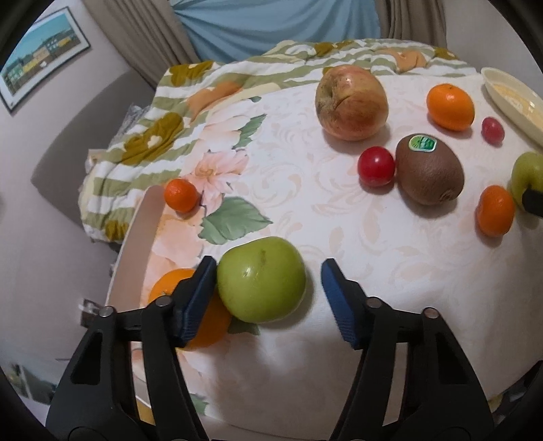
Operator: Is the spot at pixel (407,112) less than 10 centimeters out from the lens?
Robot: No
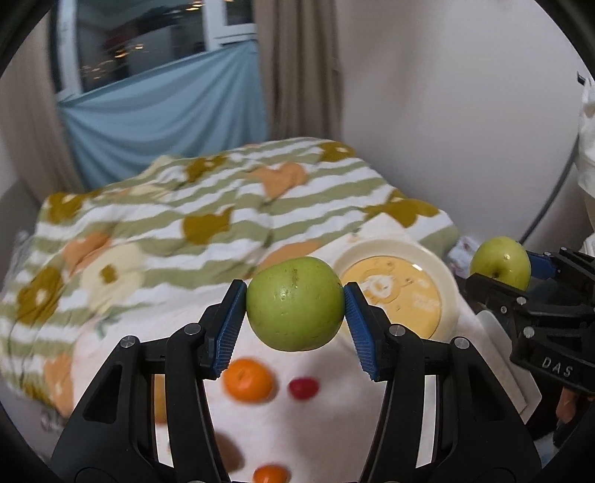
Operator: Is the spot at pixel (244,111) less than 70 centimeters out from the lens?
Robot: No
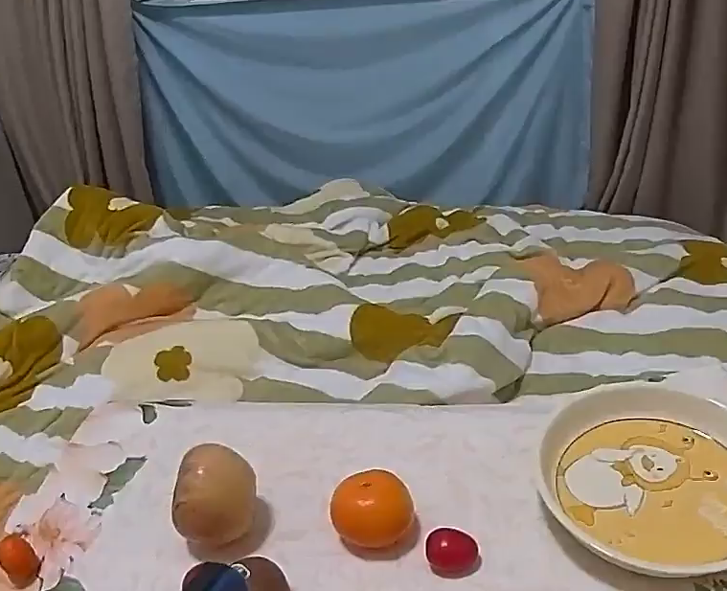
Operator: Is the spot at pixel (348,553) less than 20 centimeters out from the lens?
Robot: No
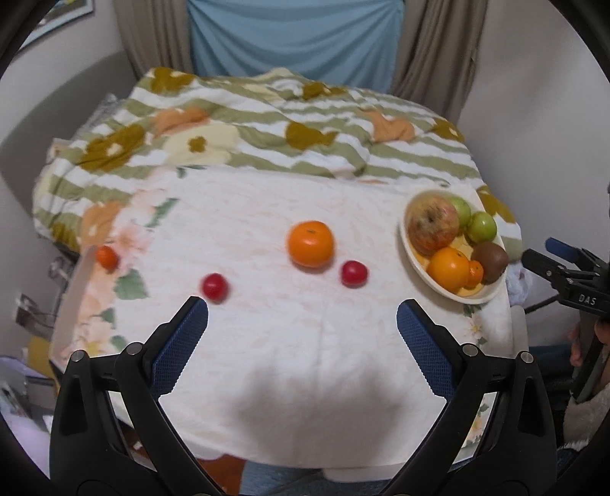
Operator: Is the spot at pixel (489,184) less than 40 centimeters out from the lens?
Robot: No
